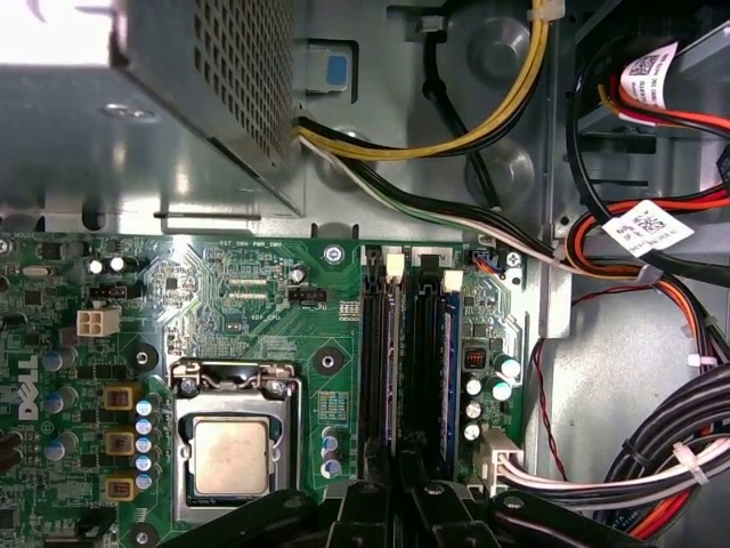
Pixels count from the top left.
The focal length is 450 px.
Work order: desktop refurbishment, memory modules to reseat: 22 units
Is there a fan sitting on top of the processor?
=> No, the top of the processor is bare.
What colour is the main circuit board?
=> Green
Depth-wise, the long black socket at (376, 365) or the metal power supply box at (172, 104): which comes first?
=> metal power supply box
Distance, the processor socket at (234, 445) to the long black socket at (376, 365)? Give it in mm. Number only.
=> 68
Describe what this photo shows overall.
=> The photo looks down into an open metal computer case with a circuit board along the lower left and a perforated metal box above it. Bundles of cables run down the right side. Black gripper parts reach in from the bottom edge.
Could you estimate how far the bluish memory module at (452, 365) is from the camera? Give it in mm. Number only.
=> 165
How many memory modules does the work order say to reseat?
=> The work order says to reseat 22 units.
